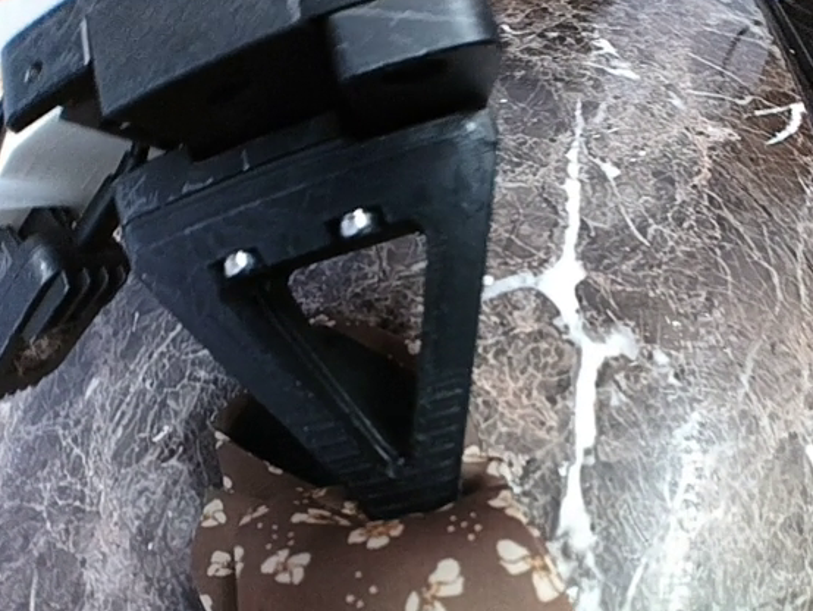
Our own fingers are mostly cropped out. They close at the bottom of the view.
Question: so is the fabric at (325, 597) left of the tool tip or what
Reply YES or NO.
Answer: YES.

